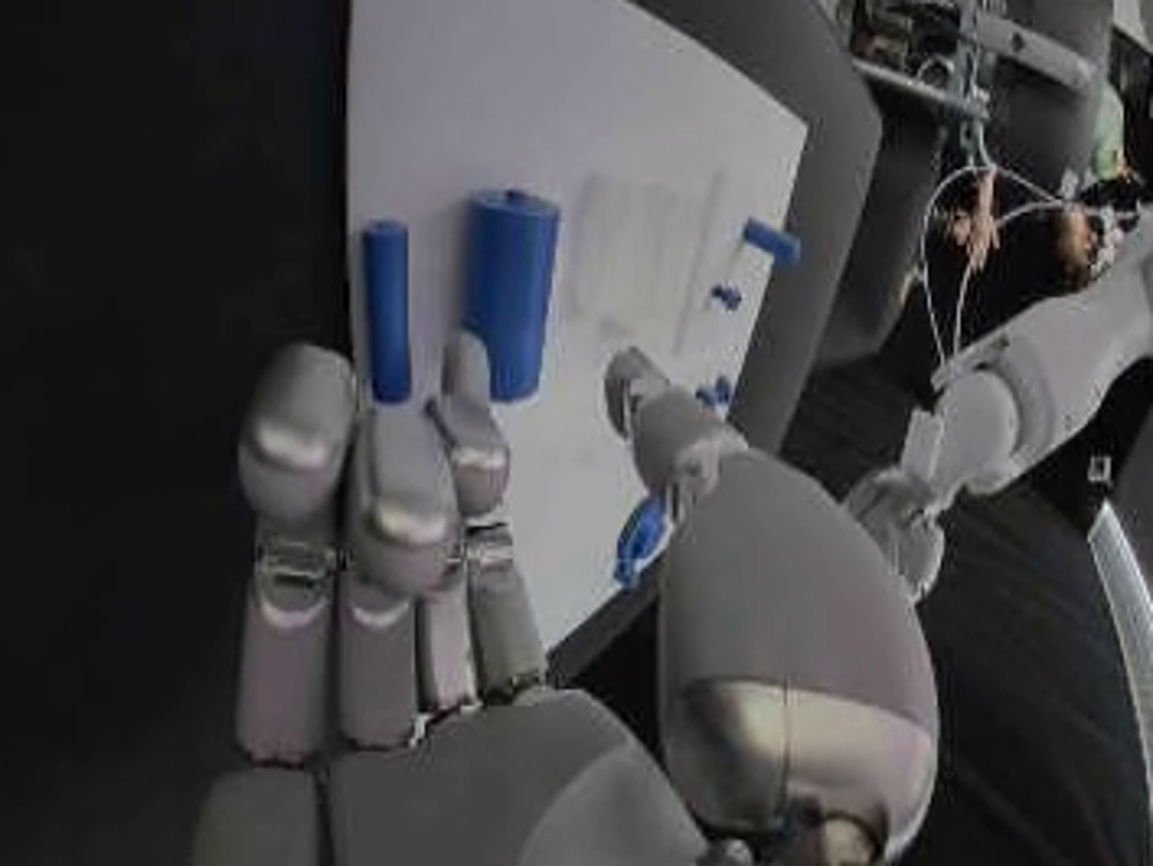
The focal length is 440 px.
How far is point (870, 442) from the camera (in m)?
1.752
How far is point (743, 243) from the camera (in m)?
0.314
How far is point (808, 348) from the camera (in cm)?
65.3
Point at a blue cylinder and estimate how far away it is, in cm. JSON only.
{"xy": [514, 233], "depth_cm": 14.2}
